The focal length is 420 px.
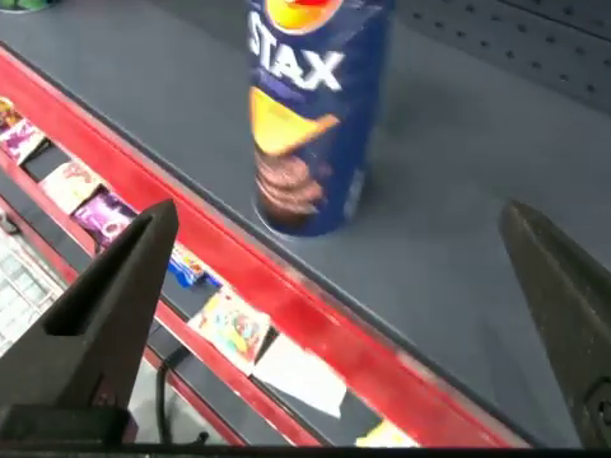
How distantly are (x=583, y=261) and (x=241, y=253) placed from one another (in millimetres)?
201

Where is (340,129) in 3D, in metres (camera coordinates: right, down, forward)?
(0.016, -0.044, 0.187)

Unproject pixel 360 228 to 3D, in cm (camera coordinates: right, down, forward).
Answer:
(3.6, 0.0, 27.2)

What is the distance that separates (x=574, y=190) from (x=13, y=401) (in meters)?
0.348

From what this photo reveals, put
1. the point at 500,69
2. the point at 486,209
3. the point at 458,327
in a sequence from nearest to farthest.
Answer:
the point at 458,327, the point at 486,209, the point at 500,69

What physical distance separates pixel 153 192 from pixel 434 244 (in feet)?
0.652

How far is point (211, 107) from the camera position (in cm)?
33.8

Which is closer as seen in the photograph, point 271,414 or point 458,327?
point 458,327

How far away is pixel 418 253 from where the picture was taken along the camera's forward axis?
0.263 metres

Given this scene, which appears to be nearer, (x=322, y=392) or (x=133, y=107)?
(x=133, y=107)

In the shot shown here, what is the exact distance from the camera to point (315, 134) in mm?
186

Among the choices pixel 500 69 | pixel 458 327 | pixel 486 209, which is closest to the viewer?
pixel 458 327

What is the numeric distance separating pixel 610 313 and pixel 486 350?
15.7 centimetres

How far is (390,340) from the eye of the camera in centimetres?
23.1

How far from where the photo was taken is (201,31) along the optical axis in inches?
16.13

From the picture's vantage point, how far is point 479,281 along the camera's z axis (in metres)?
0.253

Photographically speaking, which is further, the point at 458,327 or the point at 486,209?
the point at 486,209

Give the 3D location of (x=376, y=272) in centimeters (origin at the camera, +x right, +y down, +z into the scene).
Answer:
(4.3, 2.7, 25.2)

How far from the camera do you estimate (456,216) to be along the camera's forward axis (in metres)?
0.284

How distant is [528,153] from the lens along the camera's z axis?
327 millimetres

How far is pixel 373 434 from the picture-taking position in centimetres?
57.2

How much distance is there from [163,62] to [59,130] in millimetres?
106

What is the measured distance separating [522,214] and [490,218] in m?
0.185
